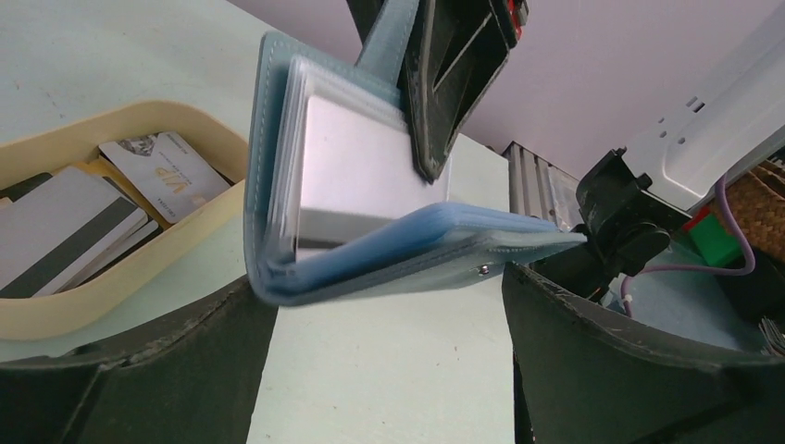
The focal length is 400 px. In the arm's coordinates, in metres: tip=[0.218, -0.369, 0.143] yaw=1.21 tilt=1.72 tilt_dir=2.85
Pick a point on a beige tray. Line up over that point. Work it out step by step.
Beige tray: at (36, 318)
Going straight down, the gripper lands at: (293, 414)
Offset right in the image ≈ -0.131 m
Offset up in the image ≈ 0.007 m
Image right, in the arm's axes = (cos(yaw), sin(yaw)) = (cos(1.21), sin(1.21)) = (0.353, 0.936)
Image up, in the arm's axes = (-sin(yaw), cos(yaw)) = (-0.936, 0.353)
Move = offset right · image right + offset up · image up = -0.131 · (0.353, 0.936) + 0.007 · (-0.936, 0.353) = (-0.053, -0.120) m
Goal = tip + move = (0.218, -0.369) + (-0.053, -0.120) = (0.165, -0.489) m
Length of the move = √((-0.053)² + (-0.120)²) = 0.131 m
Lined up already (within 0.02 m)? 0.131 ≥ 0.02, so no
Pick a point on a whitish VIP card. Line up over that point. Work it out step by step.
Whitish VIP card: at (175, 179)
Going straight down, the gripper lands at: (293, 414)
Offset right in the image ≈ -0.120 m
Offset up in the image ≈ 0.130 m
Image right, in the arm's axes = (cos(yaw), sin(yaw)) = (cos(1.21), sin(1.21)) = (0.353, 0.936)
Image up, in the arm's axes = (-sin(yaw), cos(yaw)) = (-0.936, 0.353)
Move = offset right · image right + offset up · image up = -0.120 · (0.353, 0.936) + 0.130 · (-0.936, 0.353) = (-0.164, -0.066) m
Goal = tip + move = (0.218, -0.369) + (-0.164, -0.066) = (0.054, -0.435) m
Length of the move = √((-0.164)² + (-0.066)²) = 0.177 m
Lined up already (within 0.02 m)? 0.177 ≥ 0.02, so no
